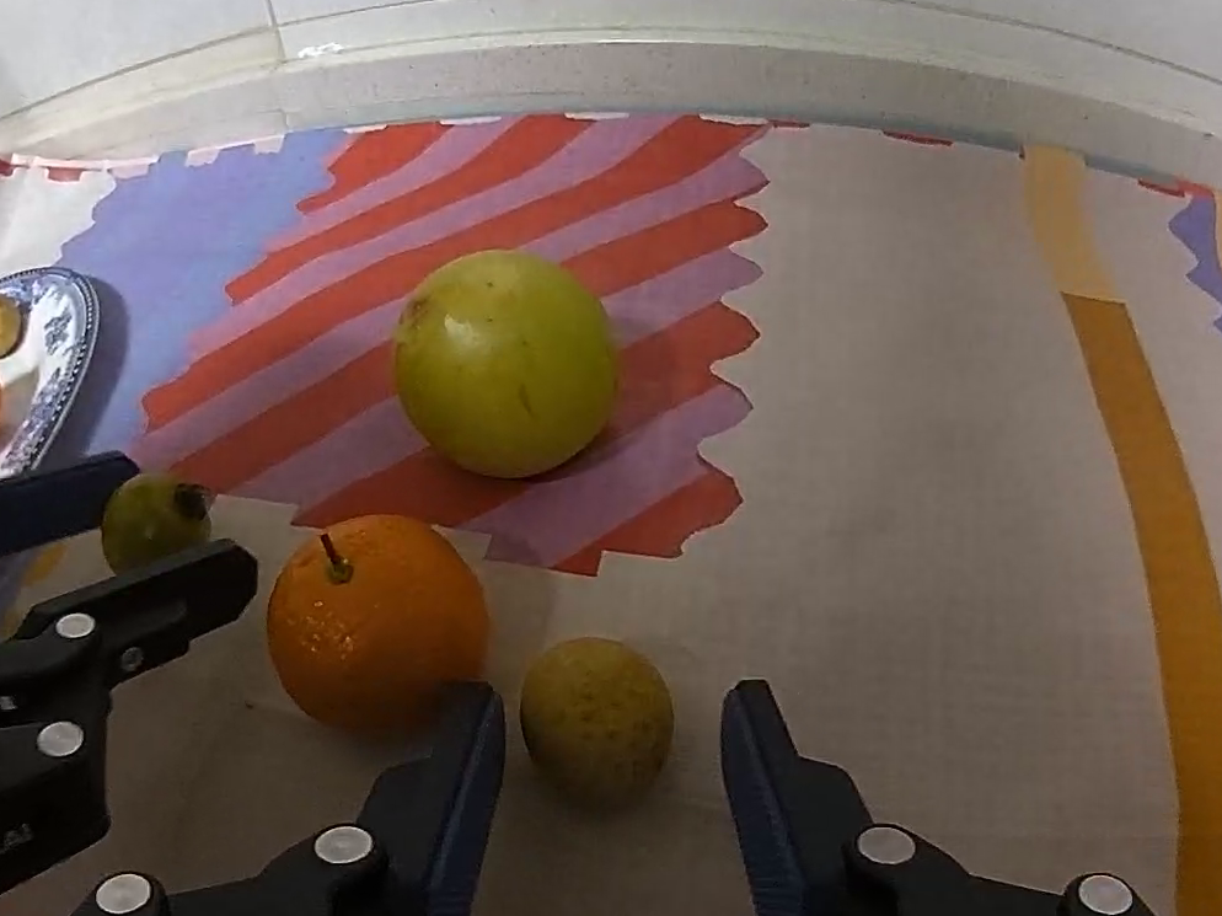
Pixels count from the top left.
Input: Turning the camera which way, left or right, would fail to move the orange located at (371, 615) toward the centre of the frame?
Output: right
Input: If this photo were rotated 180 degrees, which would then sit nearer the bottom edge, the orange located at (371, 615) or the big yellow-green fruit located at (502, 342)?
Output: the big yellow-green fruit
Input: If the green fruit located at (154, 514) tows the big yellow-green fruit located at (502, 342) behind it, which way is the pair heading in the image, left or right?
Output: left
Input: After rotating the frame by 180°, which direction from the orange located at (371, 615), right or left, would you look to find the green fruit located at (154, 514)?
Output: right
